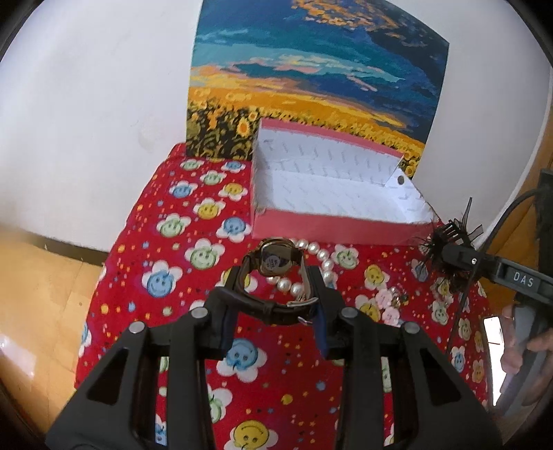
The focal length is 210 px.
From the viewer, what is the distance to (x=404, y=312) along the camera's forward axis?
0.637ft

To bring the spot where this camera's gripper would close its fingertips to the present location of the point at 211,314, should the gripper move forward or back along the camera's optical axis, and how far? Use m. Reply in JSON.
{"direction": "back", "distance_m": 0.056}

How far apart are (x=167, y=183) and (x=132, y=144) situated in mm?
213

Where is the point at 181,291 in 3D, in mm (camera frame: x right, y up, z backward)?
(-85, -66, -177)

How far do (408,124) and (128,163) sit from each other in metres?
0.627

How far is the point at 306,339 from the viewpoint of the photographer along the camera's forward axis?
165mm

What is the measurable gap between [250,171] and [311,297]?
11.36 inches

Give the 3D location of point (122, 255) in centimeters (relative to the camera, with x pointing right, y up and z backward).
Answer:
(-16.3, -3.8, -18.5)

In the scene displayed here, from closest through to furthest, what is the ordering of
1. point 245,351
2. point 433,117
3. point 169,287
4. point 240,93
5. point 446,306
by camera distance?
point 245,351 < point 169,287 < point 446,306 < point 240,93 < point 433,117

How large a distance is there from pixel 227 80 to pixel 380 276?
0.364 metres

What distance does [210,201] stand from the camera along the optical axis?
0.896 ft

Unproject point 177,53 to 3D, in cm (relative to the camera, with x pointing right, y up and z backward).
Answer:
(-17.7, 31.0, -27.2)

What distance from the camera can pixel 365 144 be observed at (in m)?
0.328

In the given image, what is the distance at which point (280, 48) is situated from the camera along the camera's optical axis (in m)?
0.257

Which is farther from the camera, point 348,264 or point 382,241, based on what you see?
point 382,241

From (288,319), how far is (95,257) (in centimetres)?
92.5

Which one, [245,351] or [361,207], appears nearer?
[245,351]

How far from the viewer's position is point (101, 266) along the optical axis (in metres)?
0.673

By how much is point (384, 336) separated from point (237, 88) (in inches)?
14.27

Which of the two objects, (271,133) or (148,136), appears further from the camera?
(148,136)

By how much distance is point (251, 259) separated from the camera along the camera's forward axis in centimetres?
13.0

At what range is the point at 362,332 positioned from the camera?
0.061m

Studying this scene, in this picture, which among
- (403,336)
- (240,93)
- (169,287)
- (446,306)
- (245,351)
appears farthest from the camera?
(240,93)

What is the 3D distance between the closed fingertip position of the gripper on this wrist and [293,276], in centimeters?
8.8

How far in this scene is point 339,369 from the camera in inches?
5.68

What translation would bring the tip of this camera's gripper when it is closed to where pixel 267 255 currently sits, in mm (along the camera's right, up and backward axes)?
(-4, 12, -4)

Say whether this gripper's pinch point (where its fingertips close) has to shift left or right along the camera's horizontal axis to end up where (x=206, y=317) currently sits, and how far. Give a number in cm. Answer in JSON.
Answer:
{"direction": "left", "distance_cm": 2.5}
